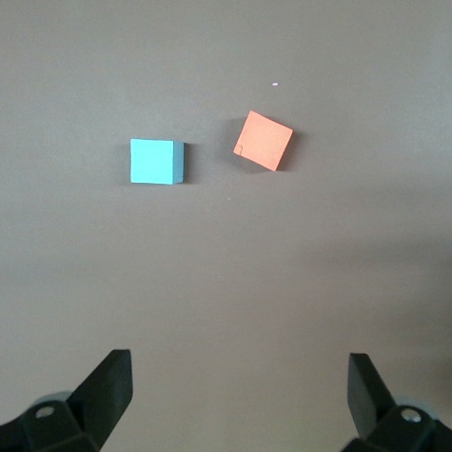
Looking from the camera, on which side of the blue block at x=158, y=159 would you find the orange block at x=264, y=138, right or left? -> right
A crop window is centered on the orange block at x=264, y=138. To re-center it on the blue block at x=158, y=159, which way should it slide, left or right? -> left
